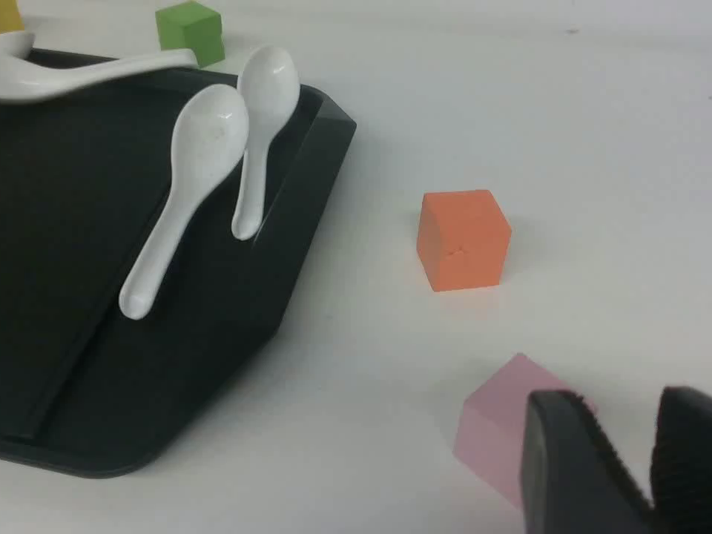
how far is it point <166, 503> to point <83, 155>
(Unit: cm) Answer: Approximately 23.2 centimeters.
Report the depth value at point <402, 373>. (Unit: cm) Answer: Looks like 28.9 centimeters.
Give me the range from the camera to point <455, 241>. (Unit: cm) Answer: Looks like 30.6 centimeters.
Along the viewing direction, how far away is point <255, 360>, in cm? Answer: It's roughly 29.2 centimeters from the lens.
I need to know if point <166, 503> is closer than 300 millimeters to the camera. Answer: Yes
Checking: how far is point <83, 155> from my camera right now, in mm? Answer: 390 millimeters or so.
